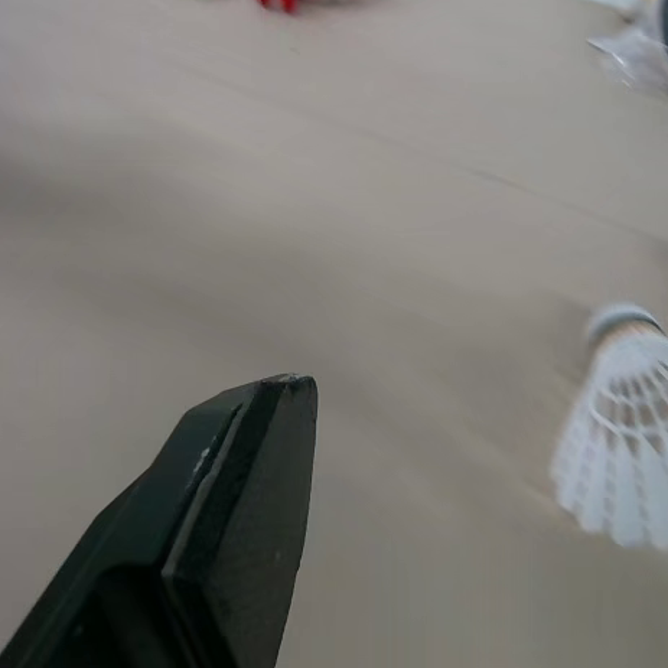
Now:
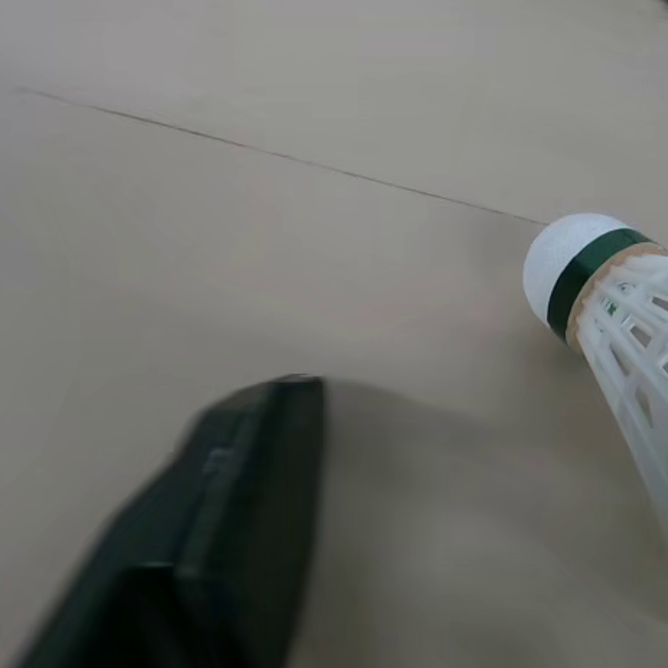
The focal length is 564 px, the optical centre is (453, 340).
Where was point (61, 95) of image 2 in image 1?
[446, 147]
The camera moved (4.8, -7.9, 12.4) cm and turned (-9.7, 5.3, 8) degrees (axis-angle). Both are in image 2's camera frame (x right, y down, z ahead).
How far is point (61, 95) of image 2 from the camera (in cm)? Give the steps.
In image 1: (446, 147)
Lens distortion: too large to triangulate
Depth: about 13.0 cm
